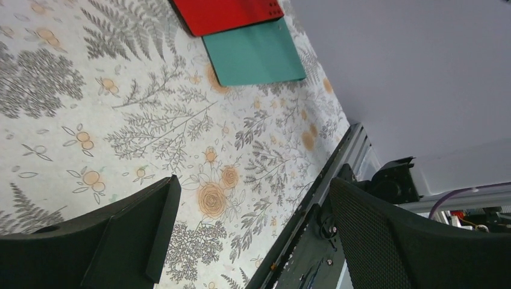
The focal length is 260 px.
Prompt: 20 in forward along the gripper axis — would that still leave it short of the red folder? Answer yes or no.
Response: No

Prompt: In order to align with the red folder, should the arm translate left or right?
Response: Left

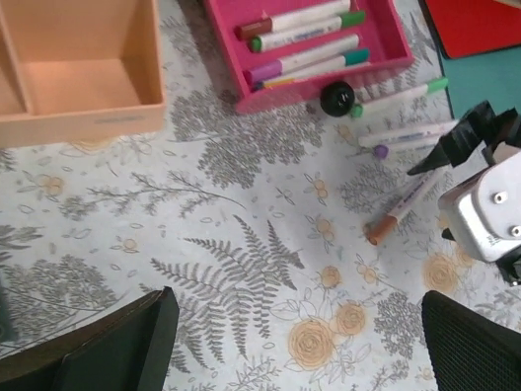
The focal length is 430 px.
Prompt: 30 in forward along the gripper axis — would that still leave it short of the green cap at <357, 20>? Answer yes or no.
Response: No

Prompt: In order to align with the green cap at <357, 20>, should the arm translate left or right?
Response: Right

